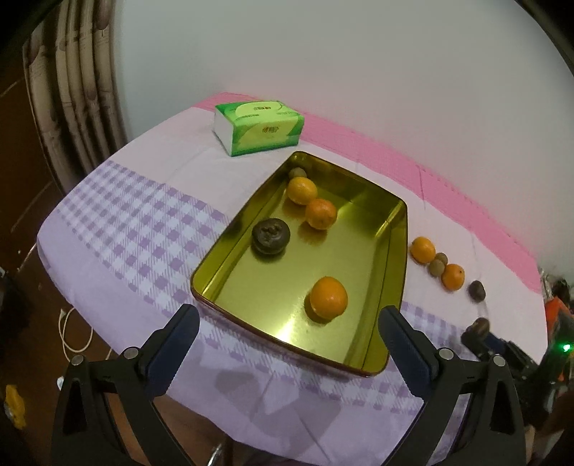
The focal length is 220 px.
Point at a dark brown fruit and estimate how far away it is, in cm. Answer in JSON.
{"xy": [269, 235], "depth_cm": 22.7}
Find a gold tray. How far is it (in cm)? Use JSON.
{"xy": [262, 293], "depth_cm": 21.5}
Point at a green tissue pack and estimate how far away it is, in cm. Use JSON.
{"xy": [246, 127], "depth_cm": 29.7}
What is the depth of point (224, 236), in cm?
19.1
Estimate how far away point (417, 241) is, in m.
0.274
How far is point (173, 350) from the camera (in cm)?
7.5
